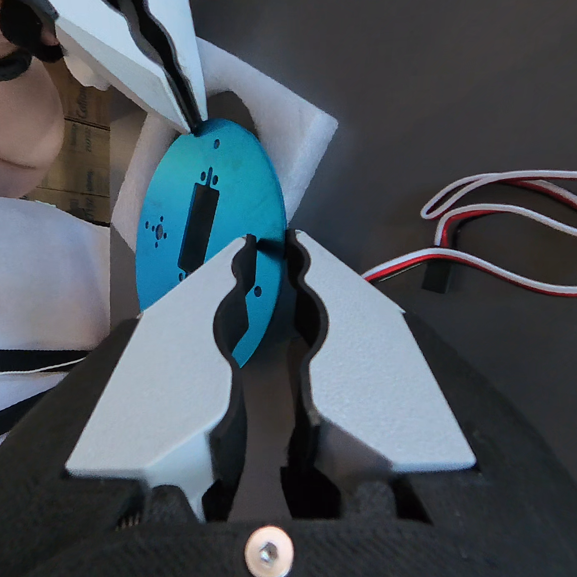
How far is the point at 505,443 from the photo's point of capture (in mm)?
70

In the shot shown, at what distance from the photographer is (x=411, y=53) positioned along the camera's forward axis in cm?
13.4

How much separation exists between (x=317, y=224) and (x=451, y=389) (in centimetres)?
9.6

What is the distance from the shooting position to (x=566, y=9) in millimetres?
107

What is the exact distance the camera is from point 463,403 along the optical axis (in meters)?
0.076

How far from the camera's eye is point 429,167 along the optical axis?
0.431 feet

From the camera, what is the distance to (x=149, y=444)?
2.66 inches

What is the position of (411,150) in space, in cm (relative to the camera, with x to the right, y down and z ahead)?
(4.1, -4.7, 13.5)

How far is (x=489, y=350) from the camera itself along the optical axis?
4.81 inches

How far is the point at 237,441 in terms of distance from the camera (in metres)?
0.079

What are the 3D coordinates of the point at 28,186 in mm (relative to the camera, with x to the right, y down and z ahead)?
(-279, -109, 419)

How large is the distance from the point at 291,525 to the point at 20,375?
30.4 cm

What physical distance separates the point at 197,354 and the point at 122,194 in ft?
0.609

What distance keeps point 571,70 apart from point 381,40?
0.202ft

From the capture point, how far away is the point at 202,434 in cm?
6.9

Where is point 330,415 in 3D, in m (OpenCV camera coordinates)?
(0.007, 0.022, 0.073)

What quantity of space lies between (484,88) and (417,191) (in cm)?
3.5
